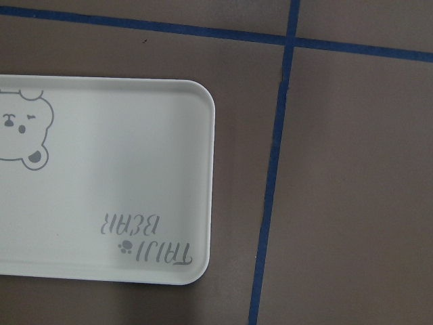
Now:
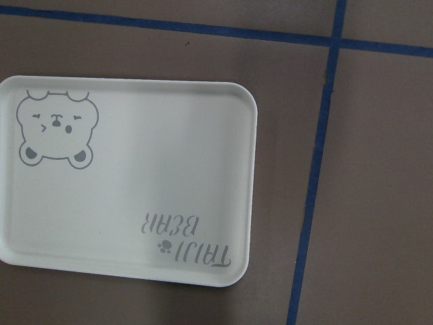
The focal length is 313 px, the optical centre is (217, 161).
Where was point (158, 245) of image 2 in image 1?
[119, 245]
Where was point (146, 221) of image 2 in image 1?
[105, 222]
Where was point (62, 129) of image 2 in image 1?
[15, 129]
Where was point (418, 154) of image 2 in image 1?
[369, 149]
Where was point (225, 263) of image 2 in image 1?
[187, 260]
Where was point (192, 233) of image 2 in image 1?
[153, 232]
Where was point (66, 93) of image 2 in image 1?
[19, 92]
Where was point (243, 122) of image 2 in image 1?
[202, 120]
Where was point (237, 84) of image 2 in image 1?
[195, 82]
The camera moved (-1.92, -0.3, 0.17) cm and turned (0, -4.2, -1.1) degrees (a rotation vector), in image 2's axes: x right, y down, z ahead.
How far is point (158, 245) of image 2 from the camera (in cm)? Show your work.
In image 1: (119, 245)
Lens distortion: small
Corrected for the turn = (119, 245) rotated by (0, 4.2, 1.1) degrees = (142, 242)
Parallax in x = 142 - 158 = -16 px
Pixels from centre = 142 - 217 = -75 px
Depth = (focal length · move right - pixels from centre · move ahead) / parallax = (313 · (-1.92) - (-75) · 0.17) / (-16) = (-600.96 - (-12.75)) / (-16) = -588.21 / (-16) = 36.8 cm
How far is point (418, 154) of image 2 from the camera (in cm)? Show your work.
In image 1: (369, 149)
Lens distortion: small
Corrected for the turn = (369, 149) rotated by (0, 4.2, 1.1) degrees = (399, 152)
Parallax in x = 399 - 418 = -19 px
Pixels from centre = 399 - 217 = 182 px
Depth = (focal length · move right - pixels from centre · move ahead) / parallax = (313 · (-1.92) - 182 · 0.17) / (-19) = (-600.96 - 30.94) / (-19) = -631.9 / (-19) = 33.3 cm
